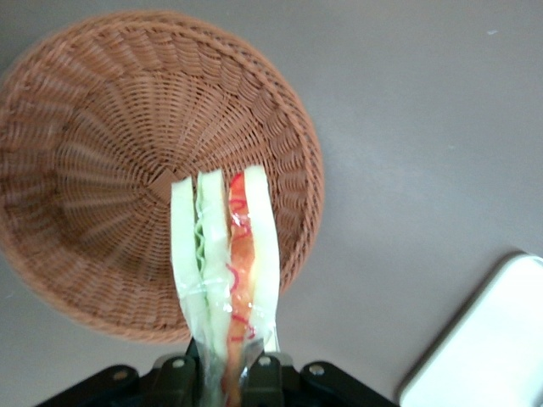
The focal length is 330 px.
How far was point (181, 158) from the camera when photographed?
0.320 metres

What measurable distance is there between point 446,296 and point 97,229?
0.406m

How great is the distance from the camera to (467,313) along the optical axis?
40.7cm

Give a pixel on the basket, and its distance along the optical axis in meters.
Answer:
(102,170), 0.316 meters

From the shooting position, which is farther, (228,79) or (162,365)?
(228,79)

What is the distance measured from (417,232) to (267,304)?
1.002 feet

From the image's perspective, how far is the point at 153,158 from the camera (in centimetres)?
31.9

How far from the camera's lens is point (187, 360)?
4.48 inches

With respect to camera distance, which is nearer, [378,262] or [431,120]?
[431,120]

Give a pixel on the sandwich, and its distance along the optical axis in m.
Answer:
(225, 271), 0.125 m

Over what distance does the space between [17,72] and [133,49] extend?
89 mm

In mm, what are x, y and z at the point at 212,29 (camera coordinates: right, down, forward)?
(-49, -143, 262)

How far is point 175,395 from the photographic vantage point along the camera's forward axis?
0.288 ft

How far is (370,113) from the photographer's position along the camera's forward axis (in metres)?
0.345

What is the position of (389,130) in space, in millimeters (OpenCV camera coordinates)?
(124, -83, 351)

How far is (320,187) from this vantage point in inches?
11.67

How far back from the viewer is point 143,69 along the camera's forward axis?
29.9cm

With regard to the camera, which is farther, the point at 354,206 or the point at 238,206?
the point at 354,206

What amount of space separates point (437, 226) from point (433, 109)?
0.132m
